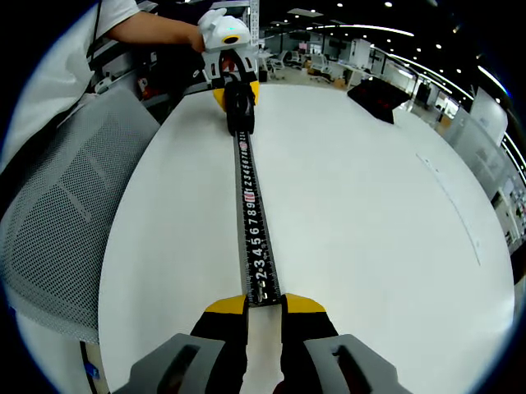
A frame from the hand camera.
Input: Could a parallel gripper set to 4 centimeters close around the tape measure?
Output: Yes
